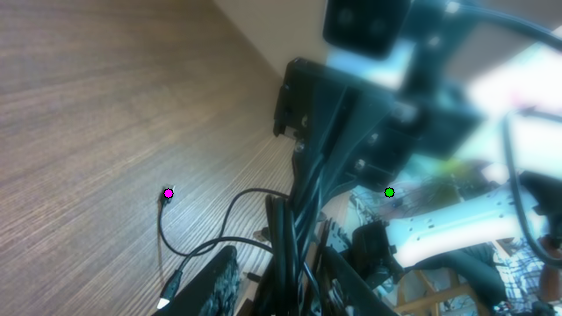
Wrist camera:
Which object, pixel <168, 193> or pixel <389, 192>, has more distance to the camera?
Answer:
pixel <389, 192>
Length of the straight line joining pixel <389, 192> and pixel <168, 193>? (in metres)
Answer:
2.613
